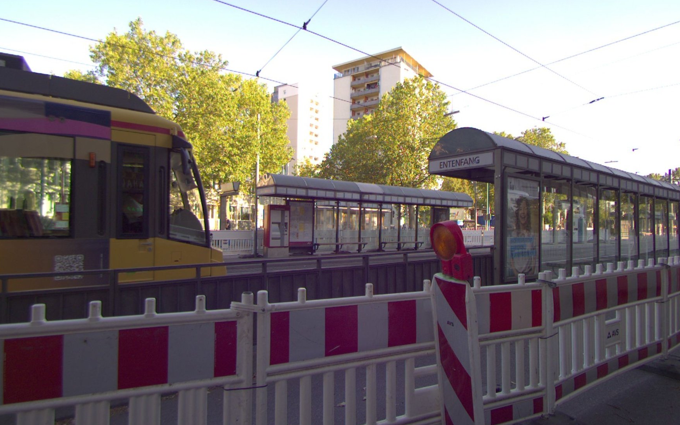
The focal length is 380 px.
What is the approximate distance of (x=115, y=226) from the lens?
5.19 m

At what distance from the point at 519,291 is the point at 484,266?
1.17m

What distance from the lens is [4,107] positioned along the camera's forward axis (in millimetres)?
4520

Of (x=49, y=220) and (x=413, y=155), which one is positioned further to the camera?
(x=413, y=155)

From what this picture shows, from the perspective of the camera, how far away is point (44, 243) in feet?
15.5

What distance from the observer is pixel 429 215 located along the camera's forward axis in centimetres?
2112

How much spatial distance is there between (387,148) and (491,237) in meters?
36.9

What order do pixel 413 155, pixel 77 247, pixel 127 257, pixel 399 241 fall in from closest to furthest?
pixel 77 247 < pixel 127 257 < pixel 399 241 < pixel 413 155

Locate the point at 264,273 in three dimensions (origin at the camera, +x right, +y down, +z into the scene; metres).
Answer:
(-2.09, 1.64, 10.64)

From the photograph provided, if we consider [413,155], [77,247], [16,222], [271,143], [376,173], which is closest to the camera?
[16,222]

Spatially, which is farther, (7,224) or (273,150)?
(273,150)

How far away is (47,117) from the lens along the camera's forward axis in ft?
15.8

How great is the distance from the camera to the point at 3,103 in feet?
14.9

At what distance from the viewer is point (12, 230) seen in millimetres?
4514

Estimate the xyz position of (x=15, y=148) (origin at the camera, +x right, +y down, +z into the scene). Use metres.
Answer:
(-3.89, -0.73, 4.58)

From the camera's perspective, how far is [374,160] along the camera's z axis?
5077 centimetres

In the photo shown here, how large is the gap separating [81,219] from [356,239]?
12966 mm

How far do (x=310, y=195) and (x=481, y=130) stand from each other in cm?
1008

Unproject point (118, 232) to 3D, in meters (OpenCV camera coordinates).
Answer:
(-3.05, 0.27, 5.26)

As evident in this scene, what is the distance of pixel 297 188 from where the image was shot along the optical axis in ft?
46.4

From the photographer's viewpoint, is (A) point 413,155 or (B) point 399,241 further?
(A) point 413,155

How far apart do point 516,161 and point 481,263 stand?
80.9 inches

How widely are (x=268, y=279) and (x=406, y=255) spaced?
27.2 ft
